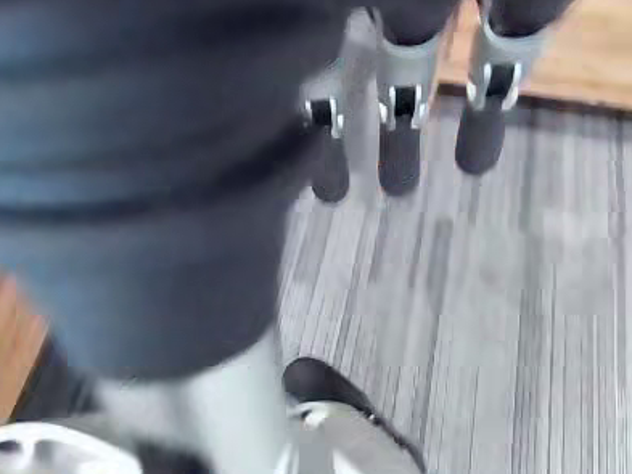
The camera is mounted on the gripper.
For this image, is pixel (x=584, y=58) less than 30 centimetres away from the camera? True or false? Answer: False.
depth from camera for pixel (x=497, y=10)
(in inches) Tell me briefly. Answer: In this image, the depth of pixel (x=497, y=10) is roughly 4.0 inches.
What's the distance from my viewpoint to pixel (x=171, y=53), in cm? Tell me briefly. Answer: Along the camera's viewing axis, pixel (x=171, y=53) is 6.3 centimetres out.
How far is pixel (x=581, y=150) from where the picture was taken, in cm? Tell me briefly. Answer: Pixel (x=581, y=150) is at a depth of 70.2 centimetres.
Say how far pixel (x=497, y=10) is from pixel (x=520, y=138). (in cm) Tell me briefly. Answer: The distance of pixel (x=497, y=10) from pixel (x=520, y=138) is about 66.0 centimetres.
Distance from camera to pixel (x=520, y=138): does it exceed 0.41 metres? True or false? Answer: True.
